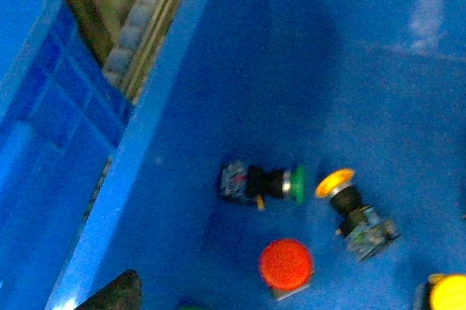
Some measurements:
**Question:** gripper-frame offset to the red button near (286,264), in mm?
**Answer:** 6 to the right, then 120 down, then 152 forward

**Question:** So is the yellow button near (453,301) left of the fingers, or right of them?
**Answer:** right

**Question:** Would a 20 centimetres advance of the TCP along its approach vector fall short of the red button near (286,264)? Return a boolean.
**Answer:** False

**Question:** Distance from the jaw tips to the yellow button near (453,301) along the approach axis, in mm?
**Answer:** 132

